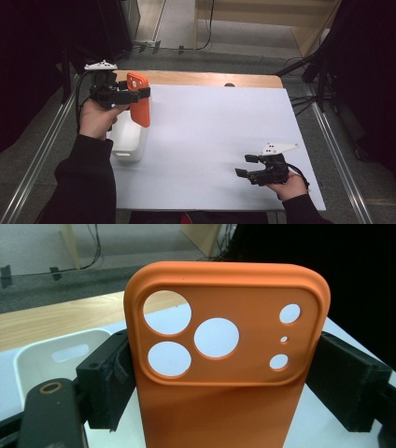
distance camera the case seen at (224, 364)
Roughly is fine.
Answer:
8 centimetres
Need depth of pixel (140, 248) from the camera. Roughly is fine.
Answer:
184 centimetres
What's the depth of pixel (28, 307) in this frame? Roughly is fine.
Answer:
117 centimetres
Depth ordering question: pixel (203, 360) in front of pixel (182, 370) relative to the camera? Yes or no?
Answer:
yes
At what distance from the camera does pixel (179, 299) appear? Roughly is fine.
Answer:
50 centimetres
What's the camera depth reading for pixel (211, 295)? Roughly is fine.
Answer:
7 centimetres
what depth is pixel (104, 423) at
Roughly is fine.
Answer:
7 centimetres
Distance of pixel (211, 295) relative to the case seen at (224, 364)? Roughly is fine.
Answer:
3 centimetres
